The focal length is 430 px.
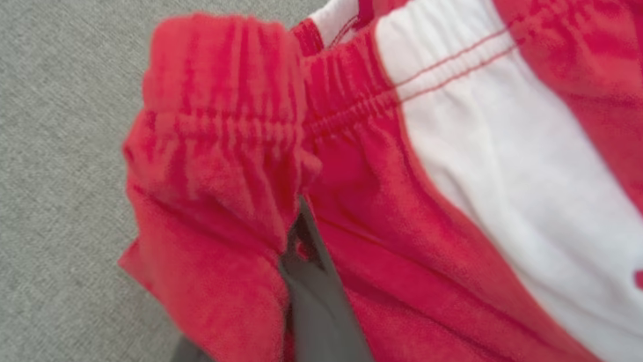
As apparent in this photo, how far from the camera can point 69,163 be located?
5.13 inches

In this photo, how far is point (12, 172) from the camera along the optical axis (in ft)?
0.41

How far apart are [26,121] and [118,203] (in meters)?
0.04

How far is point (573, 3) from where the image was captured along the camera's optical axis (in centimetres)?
8.1

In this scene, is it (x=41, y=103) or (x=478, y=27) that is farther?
(x=41, y=103)

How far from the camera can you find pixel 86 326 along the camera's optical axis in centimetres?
12.2

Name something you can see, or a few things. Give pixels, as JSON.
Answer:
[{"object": "waistband", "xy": [221, 73]}]

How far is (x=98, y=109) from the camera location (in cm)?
13.7

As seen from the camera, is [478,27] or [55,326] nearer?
[478,27]

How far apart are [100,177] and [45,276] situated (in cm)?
3.4

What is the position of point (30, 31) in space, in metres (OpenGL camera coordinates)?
(-0.102, 0.053, -0.137)

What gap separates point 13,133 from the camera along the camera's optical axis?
0.13 metres

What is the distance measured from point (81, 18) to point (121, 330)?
0.11 meters

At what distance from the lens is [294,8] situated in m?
0.17

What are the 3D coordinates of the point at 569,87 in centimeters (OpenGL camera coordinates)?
(4.3, 1.6, -8.2)

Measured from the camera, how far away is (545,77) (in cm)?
8.0
